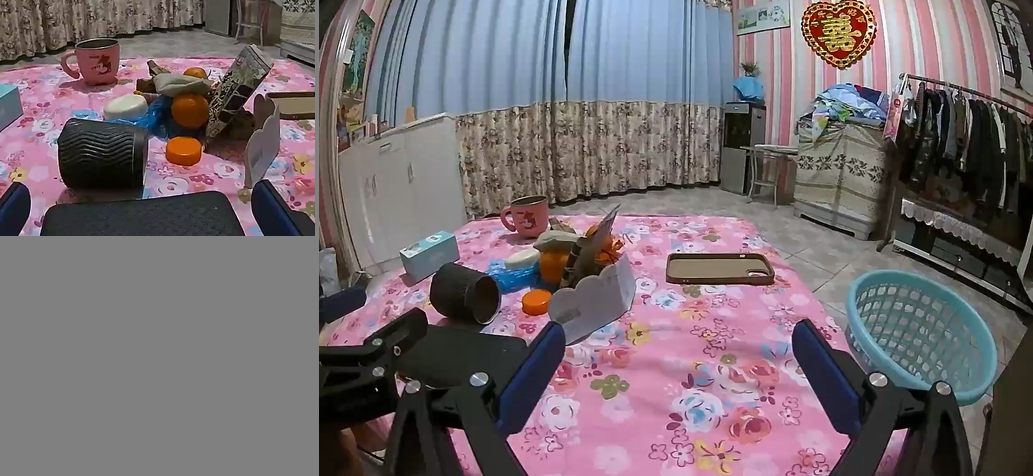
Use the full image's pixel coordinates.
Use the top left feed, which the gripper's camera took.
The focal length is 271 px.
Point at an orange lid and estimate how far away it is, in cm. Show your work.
Position in the image: (184, 151)
Opposite edges: (165, 150), (202, 153)
Apparent span = sqrt((202 - 165)**2 + (153 - 150)**2) = 37 px
True span ~ 3.9 cm
Distance = focal length * true span / apparent span = 271 * 3.9 / 37 = 28.6 cm
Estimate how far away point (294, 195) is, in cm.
21.6
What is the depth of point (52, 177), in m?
0.263
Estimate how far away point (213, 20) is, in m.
2.926
